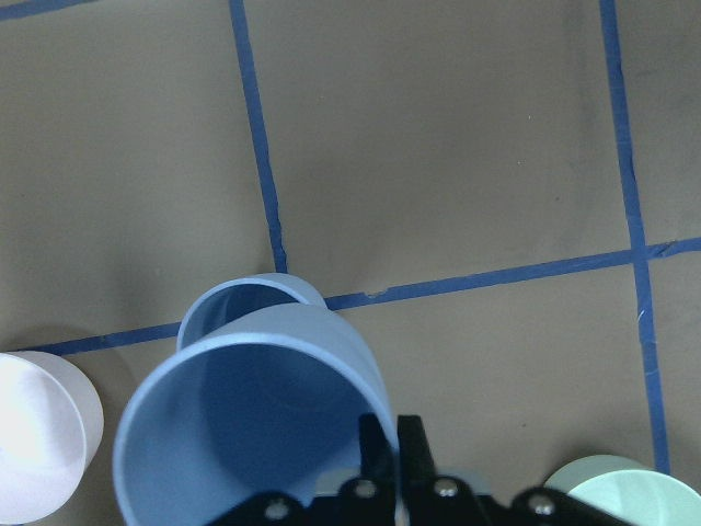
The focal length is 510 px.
Prompt: Let me know the depth of the surface at (477, 401). I need it in metres. Format: JSON
Response: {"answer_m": 0.363}

Prompt: How long would a straight line from the surface at (477, 401) to the surface at (69, 171) be in metres? Format: JSON
Response: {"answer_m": 0.333}

Prompt: Depth estimate for the surface at (640, 244), please. I need it in metres. Format: JSON
Response: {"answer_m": 0.346}

Prompt: Compute the depth of the surface at (480, 250) in camera coordinates. I need it in metres. Format: JSON
Response: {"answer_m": 0.352}

Prompt: How far is it from the surface at (589, 246) over to the surface at (391, 37) in metres? Format: JSON
Response: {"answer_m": 0.194}

